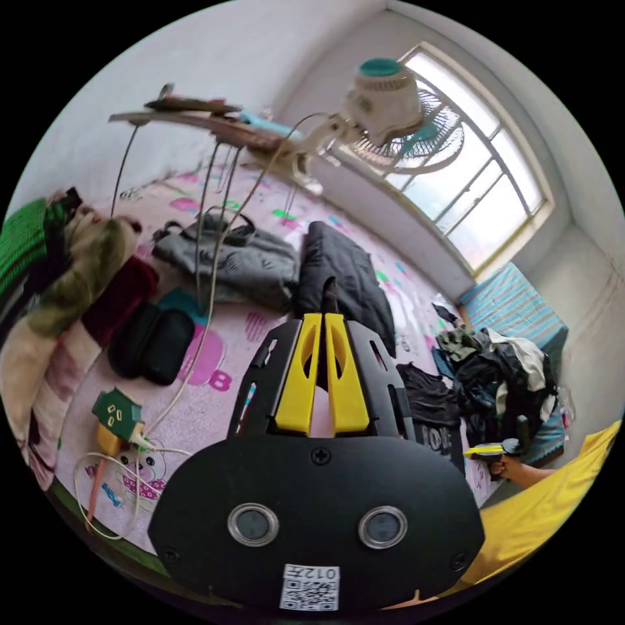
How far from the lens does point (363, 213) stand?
1.840 metres

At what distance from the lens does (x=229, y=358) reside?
414 millimetres

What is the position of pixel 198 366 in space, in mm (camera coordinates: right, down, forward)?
(-269, 112, 365)

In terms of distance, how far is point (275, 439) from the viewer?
51mm

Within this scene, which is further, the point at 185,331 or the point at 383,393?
the point at 185,331

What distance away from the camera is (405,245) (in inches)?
78.07

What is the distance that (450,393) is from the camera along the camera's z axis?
796 mm

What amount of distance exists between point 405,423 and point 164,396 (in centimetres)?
43.8

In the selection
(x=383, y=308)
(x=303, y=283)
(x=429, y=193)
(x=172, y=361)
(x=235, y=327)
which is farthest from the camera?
(x=429, y=193)

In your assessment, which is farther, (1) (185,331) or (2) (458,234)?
(2) (458,234)

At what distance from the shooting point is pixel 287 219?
3.400 feet

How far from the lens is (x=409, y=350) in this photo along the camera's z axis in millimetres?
845

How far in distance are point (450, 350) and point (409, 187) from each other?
1874 millimetres

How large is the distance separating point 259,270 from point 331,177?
1821 mm

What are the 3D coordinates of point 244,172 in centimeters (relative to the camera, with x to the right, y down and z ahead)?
(-66.8, -137.8, 133.3)

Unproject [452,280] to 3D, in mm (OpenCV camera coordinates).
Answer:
(1966, -535, 2142)

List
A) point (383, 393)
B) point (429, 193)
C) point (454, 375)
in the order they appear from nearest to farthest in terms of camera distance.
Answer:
point (383, 393), point (454, 375), point (429, 193)

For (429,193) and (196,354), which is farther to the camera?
(429,193)

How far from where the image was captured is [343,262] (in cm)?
74.3

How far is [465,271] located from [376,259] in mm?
1730

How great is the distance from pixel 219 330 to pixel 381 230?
2096 millimetres

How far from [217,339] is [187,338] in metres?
0.077

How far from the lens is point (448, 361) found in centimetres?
101.5
